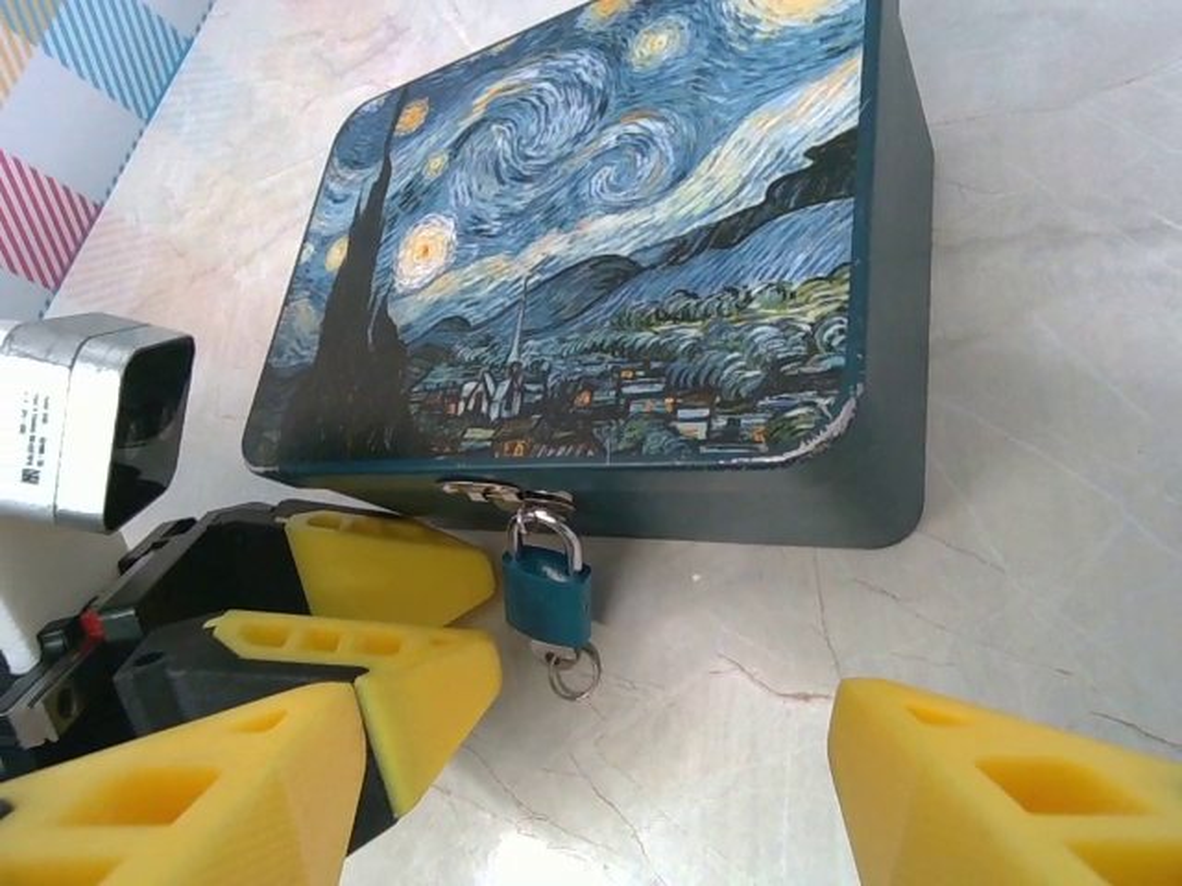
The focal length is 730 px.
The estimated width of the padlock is 2.3 centimeters.
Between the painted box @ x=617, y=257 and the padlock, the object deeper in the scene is the padlock.
